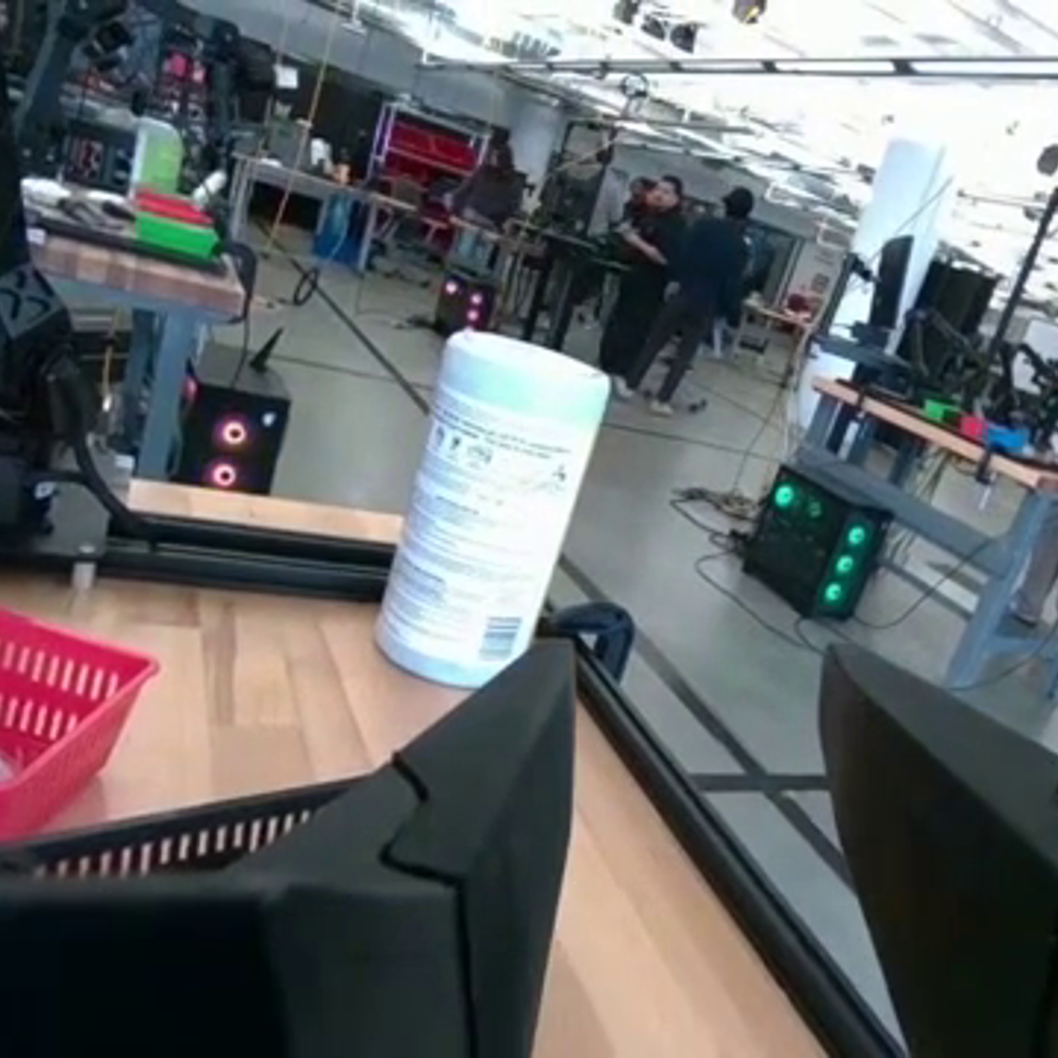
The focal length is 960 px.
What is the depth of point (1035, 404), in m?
3.370
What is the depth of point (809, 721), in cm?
274.3
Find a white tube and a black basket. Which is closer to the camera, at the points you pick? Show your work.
White tube: at (521, 398), depth ≈ 56.8 cm
Black basket: at (195, 839), depth ≈ 35.8 cm
Compare the depths: 35.8 < 56.8
Closer to the camera: black basket
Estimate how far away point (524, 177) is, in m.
4.972
